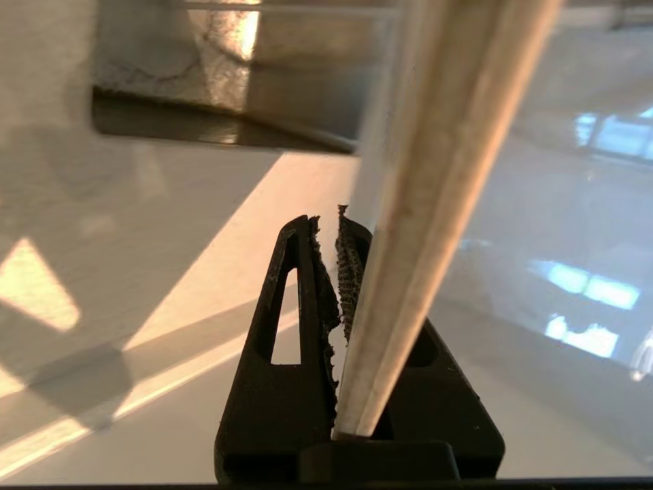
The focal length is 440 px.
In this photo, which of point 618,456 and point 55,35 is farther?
point 618,456

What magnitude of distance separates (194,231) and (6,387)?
178mm

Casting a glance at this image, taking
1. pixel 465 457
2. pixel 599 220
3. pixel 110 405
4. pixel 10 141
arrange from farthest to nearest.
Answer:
pixel 599 220, pixel 110 405, pixel 10 141, pixel 465 457

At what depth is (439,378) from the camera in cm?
8.5

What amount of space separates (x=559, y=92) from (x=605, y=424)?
421 mm

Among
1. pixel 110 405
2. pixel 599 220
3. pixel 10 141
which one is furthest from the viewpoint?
pixel 599 220

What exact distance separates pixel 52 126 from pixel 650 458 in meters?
0.566

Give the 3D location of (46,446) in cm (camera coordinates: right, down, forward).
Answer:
(-17.2, 12.4, 25.2)

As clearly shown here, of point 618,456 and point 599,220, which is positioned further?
point 599,220

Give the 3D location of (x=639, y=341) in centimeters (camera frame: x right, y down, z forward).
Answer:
(40.8, 12.7, 61.3)

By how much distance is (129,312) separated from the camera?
0.338 metres

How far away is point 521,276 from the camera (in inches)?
26.34

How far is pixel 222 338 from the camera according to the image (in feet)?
1.327

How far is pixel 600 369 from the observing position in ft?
1.997

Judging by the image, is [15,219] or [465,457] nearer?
[465,457]

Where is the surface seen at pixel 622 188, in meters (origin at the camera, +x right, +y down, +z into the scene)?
(0.385, -0.074, 0.608)

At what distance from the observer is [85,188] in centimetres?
27.2

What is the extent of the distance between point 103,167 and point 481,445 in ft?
0.924

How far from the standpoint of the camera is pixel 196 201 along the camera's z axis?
0.366 m

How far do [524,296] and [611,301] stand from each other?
4.14 inches

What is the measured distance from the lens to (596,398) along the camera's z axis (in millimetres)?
523

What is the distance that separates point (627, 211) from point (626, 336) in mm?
166

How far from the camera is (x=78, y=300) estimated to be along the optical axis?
0.293 metres
